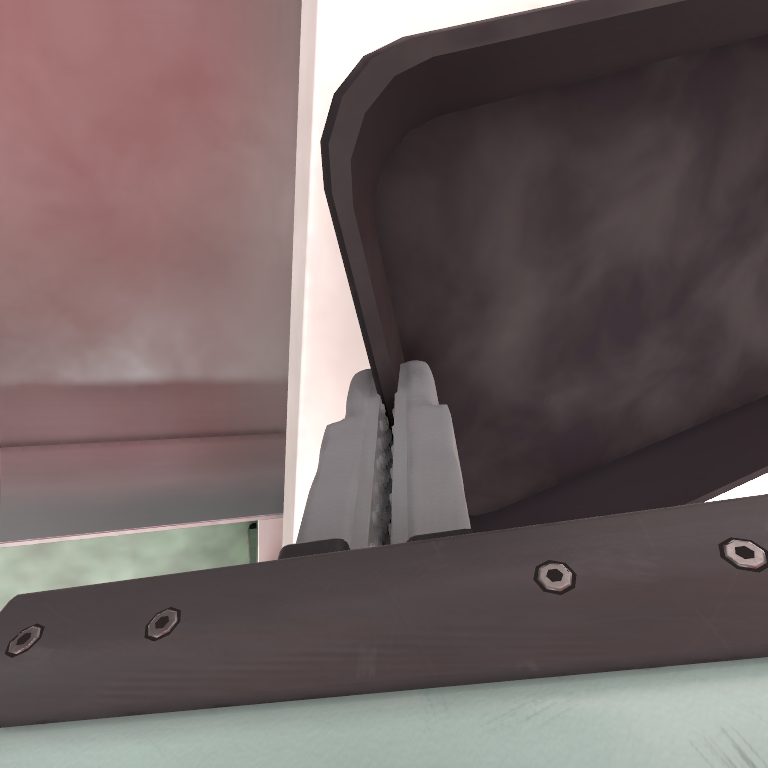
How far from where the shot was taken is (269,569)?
0.218ft

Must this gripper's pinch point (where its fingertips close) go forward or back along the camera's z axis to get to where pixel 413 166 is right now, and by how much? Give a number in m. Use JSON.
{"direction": "back", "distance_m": 0.018}

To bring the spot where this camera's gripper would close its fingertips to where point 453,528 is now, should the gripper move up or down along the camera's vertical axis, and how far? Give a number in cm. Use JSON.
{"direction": "down", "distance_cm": 2.3}

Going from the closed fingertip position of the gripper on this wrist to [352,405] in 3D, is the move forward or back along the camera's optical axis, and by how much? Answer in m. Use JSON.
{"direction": "back", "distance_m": 0.022}

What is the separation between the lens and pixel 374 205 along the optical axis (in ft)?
0.443

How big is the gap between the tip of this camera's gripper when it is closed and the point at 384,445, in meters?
0.036

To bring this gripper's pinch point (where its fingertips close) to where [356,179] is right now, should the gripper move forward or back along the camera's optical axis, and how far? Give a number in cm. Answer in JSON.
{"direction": "back", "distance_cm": 4.2}

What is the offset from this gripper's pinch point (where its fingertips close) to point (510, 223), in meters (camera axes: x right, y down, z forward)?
(0.037, -0.054, -0.002)

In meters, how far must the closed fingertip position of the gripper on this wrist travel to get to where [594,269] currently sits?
0.084

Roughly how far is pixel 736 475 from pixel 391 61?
0.208m

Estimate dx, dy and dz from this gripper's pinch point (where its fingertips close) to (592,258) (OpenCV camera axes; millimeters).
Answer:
(69, -46, 12)

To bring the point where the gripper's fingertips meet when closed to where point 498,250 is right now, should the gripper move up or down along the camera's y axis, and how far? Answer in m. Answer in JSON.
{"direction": "up", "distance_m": 0.046}

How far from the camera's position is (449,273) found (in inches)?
5.93

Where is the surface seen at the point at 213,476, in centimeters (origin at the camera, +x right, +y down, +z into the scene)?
(-12.2, 6.6, 33.9)

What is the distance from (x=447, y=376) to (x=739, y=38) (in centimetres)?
14.0

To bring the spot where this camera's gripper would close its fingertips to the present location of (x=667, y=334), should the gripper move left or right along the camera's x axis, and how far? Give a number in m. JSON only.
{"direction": "right", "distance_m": 0.110}

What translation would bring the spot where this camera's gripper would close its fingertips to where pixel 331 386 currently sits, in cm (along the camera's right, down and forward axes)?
(-2.7, -0.1, 6.1)

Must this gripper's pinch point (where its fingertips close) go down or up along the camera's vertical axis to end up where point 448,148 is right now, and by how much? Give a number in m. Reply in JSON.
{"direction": "up", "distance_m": 0.070}

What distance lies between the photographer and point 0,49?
0.264 meters
